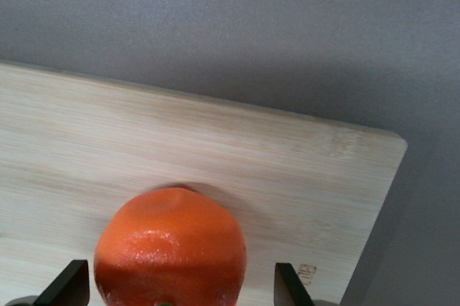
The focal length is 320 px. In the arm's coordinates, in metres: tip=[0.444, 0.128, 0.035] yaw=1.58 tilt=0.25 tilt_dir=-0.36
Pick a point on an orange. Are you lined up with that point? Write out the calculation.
Orange: pixel (172, 265)
Where the gripper would land: (182, 279)
Gap right in the image ≈ 0.000 m
Gap up in the image ≈ 0.027 m
Image right, in the arm's axes = (cos(yaw), sin(yaw)) = (cos(1.58), sin(1.58)) = (-0.009, 1.000)
Image up, in the arm's axes = (-sin(yaw), cos(yaw)) = (-1.000, -0.009)
Move = gap right × image right + gap up × image up = 0.000 × (-0.009, 1.000) + 0.027 × (-1.000, -0.009) = (-0.027, 0.000) m
Target = tip + move = (0.444, 0.128) + (-0.027, 0.000) = (0.417, 0.128) m
Distance to move = √((-0.027)² + 0.000²) = 0.027 m
Lined up (within 0.02 m)? 0.027 ≥ 0.02, so no
